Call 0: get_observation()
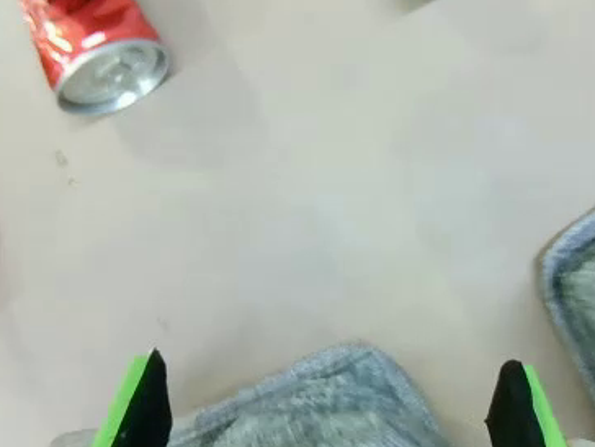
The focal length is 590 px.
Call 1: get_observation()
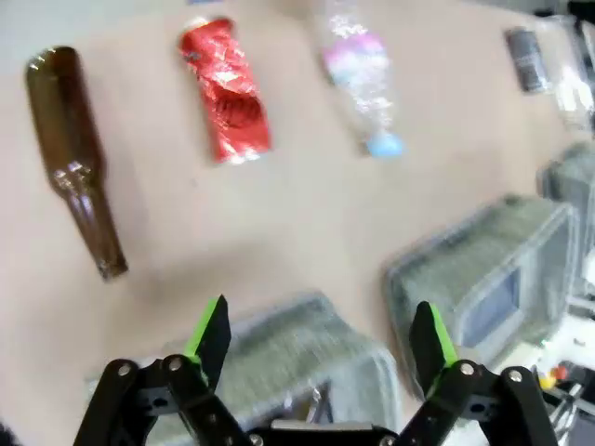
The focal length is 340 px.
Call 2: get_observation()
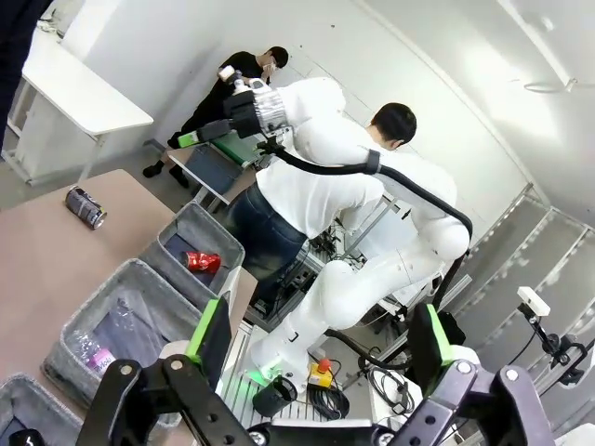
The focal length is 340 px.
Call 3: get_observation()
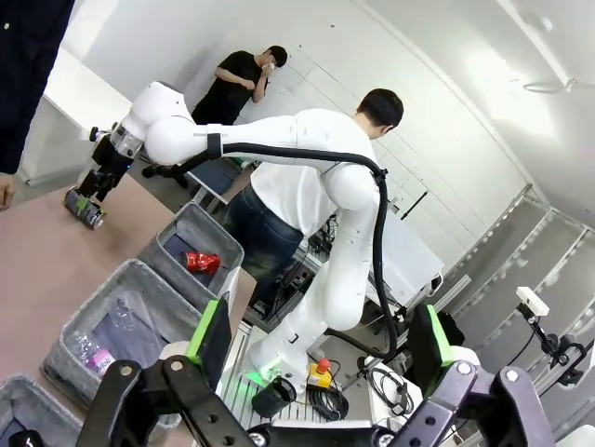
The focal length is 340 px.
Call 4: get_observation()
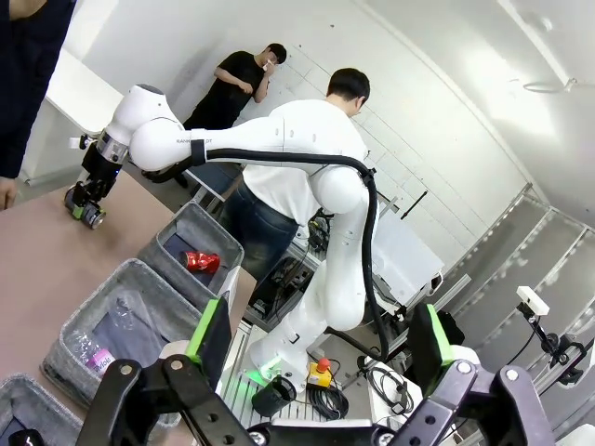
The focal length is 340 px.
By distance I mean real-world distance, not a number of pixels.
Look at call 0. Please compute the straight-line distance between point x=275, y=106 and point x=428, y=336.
5 inches
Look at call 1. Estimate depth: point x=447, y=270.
13 inches
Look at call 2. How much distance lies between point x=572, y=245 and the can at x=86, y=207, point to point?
145 inches
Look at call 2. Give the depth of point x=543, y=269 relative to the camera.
107 inches
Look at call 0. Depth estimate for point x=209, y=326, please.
10 inches
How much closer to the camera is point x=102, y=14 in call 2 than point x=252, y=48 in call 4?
70 inches
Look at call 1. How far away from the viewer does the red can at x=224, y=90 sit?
10 inches
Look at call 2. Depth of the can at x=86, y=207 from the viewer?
27 inches
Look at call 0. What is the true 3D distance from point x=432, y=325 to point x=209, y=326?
4 inches
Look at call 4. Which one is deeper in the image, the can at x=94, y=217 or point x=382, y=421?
point x=382, y=421
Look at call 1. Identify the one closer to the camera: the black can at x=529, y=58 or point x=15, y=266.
point x=15, y=266
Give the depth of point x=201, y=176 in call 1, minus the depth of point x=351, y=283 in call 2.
-22 inches
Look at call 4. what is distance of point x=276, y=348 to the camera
37 inches
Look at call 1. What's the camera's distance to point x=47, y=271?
10 inches
